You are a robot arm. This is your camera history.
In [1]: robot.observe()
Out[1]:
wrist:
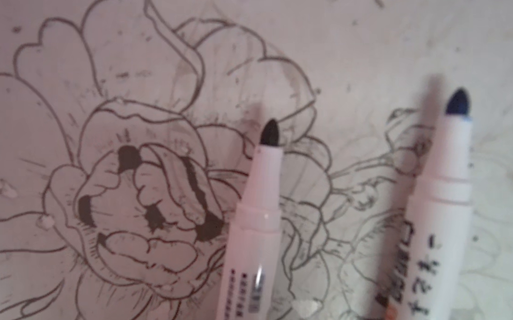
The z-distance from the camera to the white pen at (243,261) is 8.0 centimetres.
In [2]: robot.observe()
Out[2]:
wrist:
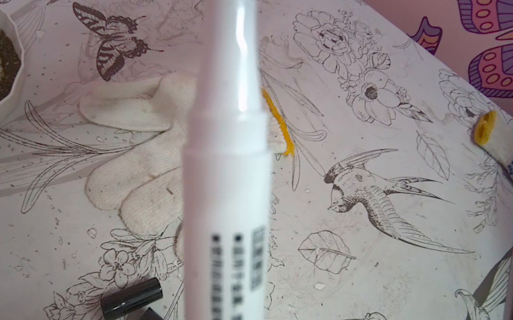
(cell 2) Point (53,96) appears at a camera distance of 22.4 centimetres.
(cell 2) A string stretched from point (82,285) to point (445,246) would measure 30.3 centimetres.
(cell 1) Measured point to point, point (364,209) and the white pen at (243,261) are 3.6 centimetres apart.
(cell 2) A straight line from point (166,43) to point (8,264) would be 22.2 centimetres long.
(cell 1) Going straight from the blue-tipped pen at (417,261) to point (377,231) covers 1.2 centimetres.
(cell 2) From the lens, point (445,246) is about 30.1 centimetres away.
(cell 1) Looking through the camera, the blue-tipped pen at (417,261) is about 8.0 centimetres away.
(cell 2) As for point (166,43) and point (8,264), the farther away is point (166,43).
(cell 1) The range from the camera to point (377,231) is 9.0 centimetres.
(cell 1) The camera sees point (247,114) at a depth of 8.5 centimetres.
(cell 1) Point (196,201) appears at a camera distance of 8.5 centimetres.
